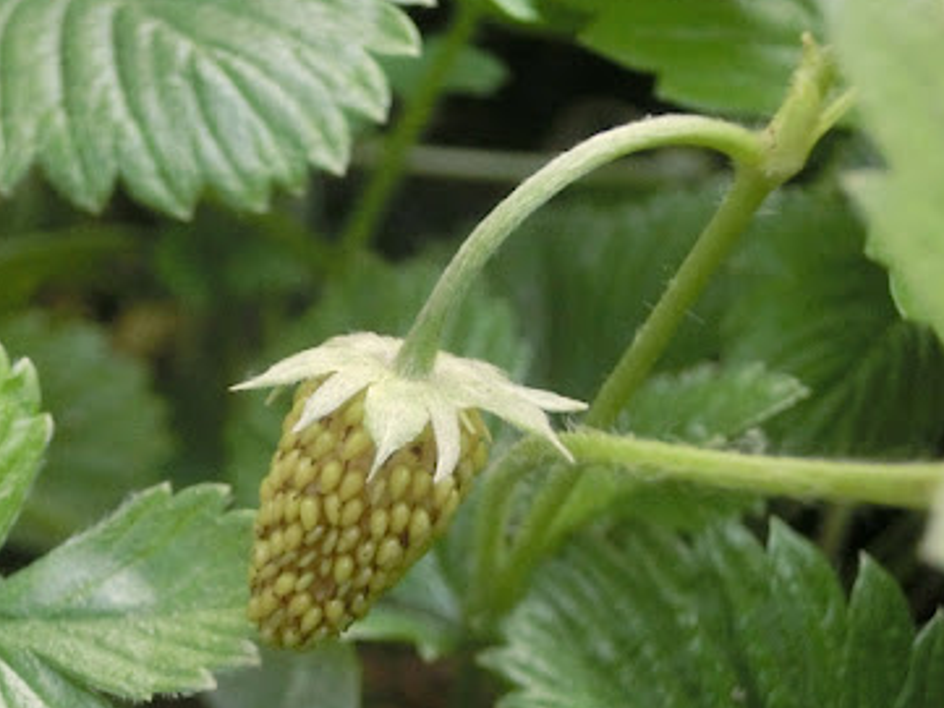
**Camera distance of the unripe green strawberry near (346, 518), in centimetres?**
About 15.4 centimetres from the camera.

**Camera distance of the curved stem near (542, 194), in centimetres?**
About 15.2 centimetres from the camera.

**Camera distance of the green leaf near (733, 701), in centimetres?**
About 17.5 centimetres from the camera.

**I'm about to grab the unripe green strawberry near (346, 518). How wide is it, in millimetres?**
roughly 11 millimetres

